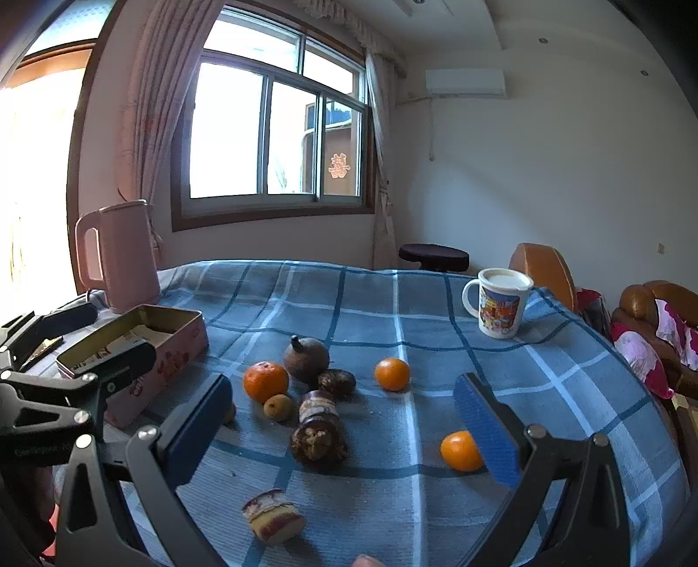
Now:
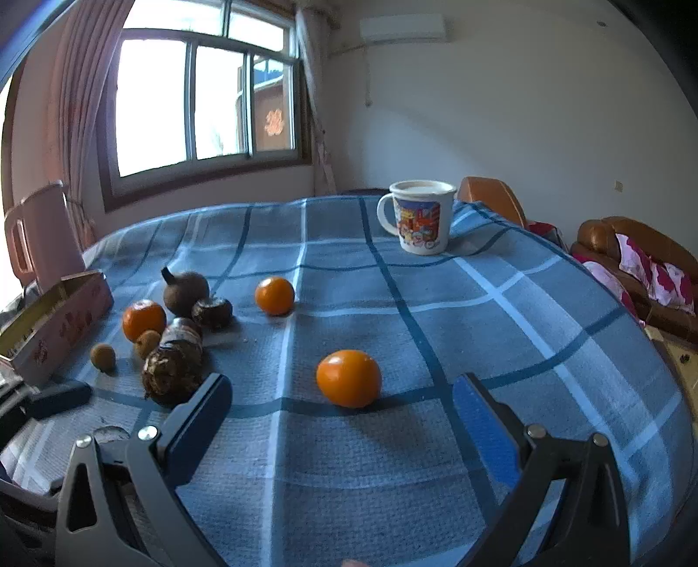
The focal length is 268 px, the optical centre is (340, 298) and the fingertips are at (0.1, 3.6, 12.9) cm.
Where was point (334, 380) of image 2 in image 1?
[456, 453]
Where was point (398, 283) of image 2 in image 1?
[483, 368]
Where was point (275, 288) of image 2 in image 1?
[396, 369]
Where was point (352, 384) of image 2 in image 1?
[470, 456]
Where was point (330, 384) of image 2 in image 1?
[453, 455]
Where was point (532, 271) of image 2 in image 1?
[586, 364]
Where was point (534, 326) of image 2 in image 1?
[583, 411]
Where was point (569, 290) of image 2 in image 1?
[612, 383]
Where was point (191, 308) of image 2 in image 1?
[317, 377]
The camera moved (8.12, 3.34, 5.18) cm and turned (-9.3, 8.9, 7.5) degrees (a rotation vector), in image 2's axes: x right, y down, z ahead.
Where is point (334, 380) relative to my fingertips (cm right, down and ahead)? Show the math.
Same point in image 1: (456, 453)
Lens distortion: too large to triangulate
Depth by eye ≈ 14.3 cm
Right of the camera = (x − centre x) × depth / focal length = (334 − 340) × 14.3 / 268 = -0.3 cm
Down from the camera = (y − centre y) × depth / focal length = (380 − 298) × 14.3 / 268 = 4.4 cm
From the fingertips = (right, down, depth) − fingertips = (-0.3, 4.4, 14.3) − (0.1, 3.6, 12.9) = (-0.4, 0.8, 1.4) cm
Between the fingers? maybe
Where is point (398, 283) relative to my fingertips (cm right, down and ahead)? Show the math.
Same point in image 1: (483, 368)
Lens distortion: too large to triangulate
Depth by eye ≈ 29.4 cm
Right of the camera = (x − centre x) × depth / focal length = (398 − 340) × 29.4 / 268 = 6.4 cm
Down from the camera = (y − centre y) × depth / focal length = (283 − 298) × 29.4 / 268 = -1.6 cm
From the fingertips = (right, down, depth) − fingertips = (6.4, -1.6, 29.4) − (0.1, 3.6, 12.9) = (6.3, -5.2, 16.5) cm
Between the fingers? no
